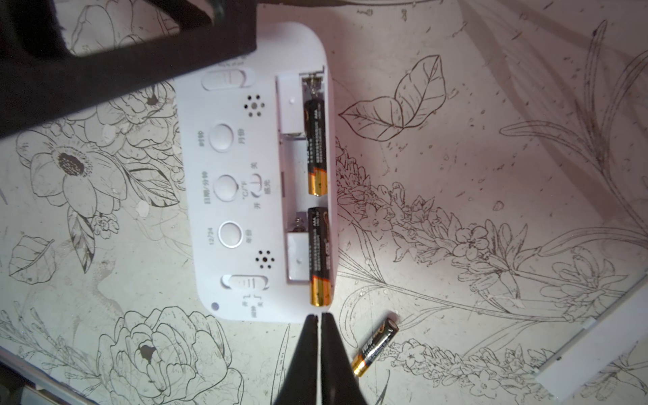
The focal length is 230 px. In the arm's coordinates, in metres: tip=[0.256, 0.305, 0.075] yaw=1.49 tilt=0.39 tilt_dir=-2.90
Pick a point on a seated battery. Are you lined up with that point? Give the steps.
Seated battery: pixel (319, 259)
Going straight down, the gripper lands at: (324, 303)
Gap right in the image ≈ -0.003 m
Gap up in the image ≈ 0.021 m
Image right, in the arm's axes = (cos(yaw), sin(yaw)) = (cos(1.49), sin(1.49)) = (0.081, 0.997)
Image up, in the arm's axes = (-sin(yaw), cos(yaw)) = (-0.997, 0.081)
Move = gap right × image right + gap up × image up = -0.003 × (0.081, 0.997) + 0.021 × (-0.997, 0.081) = (-0.021, -0.001) m
Goal = tip + move = (0.256, 0.305) + (-0.021, -0.001) = (0.235, 0.304) m
Length of the move = √((-0.021)² + (-0.001)²) = 0.021 m
Lined up (within 0.02 m)? 0.021 ≥ 0.02, so no
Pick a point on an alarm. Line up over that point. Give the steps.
Alarm: pixel (245, 167)
Going straight down, the gripper lands at: (324, 303)
Gap right in the image ≈ -0.039 m
Gap up in the image ≈ 0.063 m
Image right, in the arm's axes = (cos(yaw), sin(yaw)) = (cos(1.49), sin(1.49)) = (0.081, 0.997)
Image up, in the arm's axes = (-sin(yaw), cos(yaw)) = (-0.997, 0.081)
Move = gap right × image right + gap up × image up = -0.039 × (0.081, 0.997) + 0.063 × (-0.997, 0.081) = (-0.066, -0.034) m
Goal = tip + move = (0.256, 0.305) + (-0.066, -0.034) = (0.190, 0.271) m
Length of the move = √((-0.066)² + (-0.034)²) = 0.074 m
Lined up before moving (within 0.02 m)? 0.074 ≥ 0.02, so no
